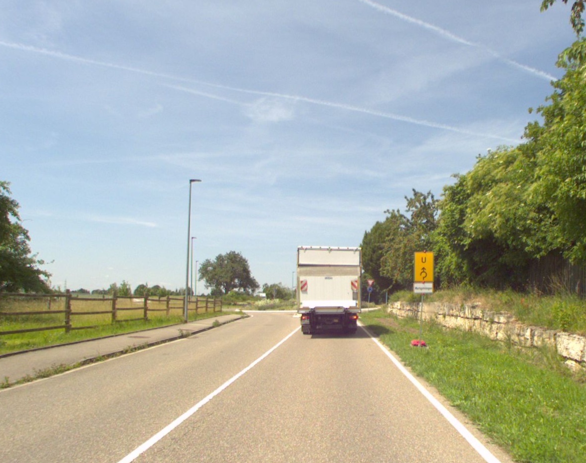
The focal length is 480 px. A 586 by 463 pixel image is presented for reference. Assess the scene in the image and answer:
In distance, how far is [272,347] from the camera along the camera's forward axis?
1585 cm

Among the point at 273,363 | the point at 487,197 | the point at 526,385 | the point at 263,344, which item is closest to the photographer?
the point at 526,385

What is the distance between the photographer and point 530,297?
14230 mm

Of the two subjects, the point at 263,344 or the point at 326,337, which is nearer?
the point at 263,344

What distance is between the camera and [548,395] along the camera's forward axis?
703cm

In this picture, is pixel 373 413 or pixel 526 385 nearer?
pixel 373 413

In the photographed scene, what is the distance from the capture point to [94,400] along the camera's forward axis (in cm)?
753

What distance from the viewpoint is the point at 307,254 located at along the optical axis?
746 inches

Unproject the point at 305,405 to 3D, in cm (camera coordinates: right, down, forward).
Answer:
(21, 251, 682)

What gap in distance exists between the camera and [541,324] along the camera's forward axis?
11.5 metres

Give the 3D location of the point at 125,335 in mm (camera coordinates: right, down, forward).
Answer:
(-6168, 3862, 18260)

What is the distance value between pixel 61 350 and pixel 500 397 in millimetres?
11288

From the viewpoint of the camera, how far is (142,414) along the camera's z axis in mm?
6586

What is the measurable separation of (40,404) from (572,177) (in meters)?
9.90

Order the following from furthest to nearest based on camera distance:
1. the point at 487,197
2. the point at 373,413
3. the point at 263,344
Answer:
the point at 263,344 > the point at 487,197 > the point at 373,413

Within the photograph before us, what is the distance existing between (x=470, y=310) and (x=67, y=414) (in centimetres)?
1419

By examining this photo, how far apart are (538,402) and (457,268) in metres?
18.2

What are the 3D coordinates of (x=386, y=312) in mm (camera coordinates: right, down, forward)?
(8402, 7055, 41642)

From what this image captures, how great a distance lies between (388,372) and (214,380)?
144 inches

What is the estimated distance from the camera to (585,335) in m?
9.05

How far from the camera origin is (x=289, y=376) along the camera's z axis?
9558mm

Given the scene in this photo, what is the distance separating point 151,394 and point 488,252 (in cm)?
1480
